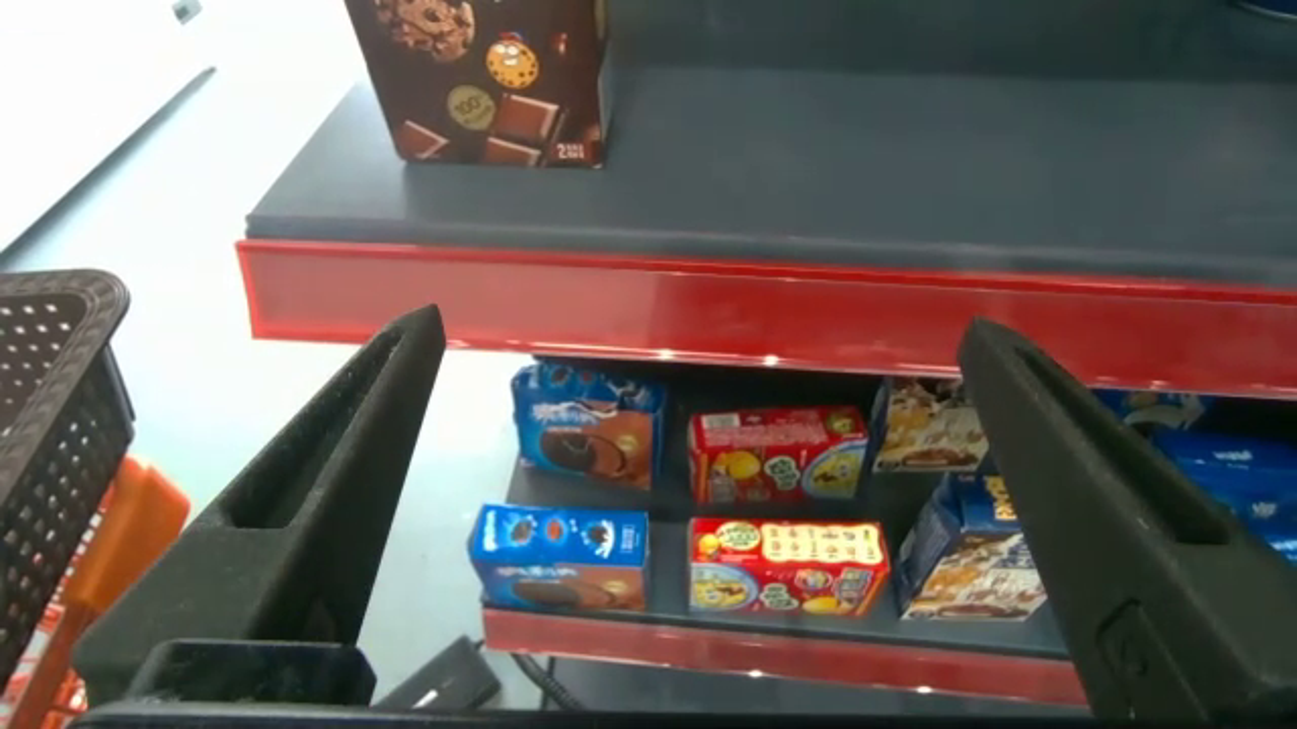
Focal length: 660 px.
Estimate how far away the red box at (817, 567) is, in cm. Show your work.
Physical size ≈ 14.5 cm
Opposite edges: (691, 565), (887, 569)
Apparent size = √((887 − 691)² + (569 − 565)²) = 196 px
Depth = focal length × physical size / apparent size = 660 × 14.5 / 196 = 48.8 cm
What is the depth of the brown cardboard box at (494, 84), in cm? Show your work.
Physical size ≈ 8.8 cm
Opposite edges: (373, 84), (600, 84)
Apparent size = 600 − 373 = 227 px
Depth = focal length × physical size / apparent size = 660 × 8.8 / 227 = 25.6 cm
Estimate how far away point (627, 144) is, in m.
0.284
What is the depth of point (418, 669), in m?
0.949
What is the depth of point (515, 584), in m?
0.517
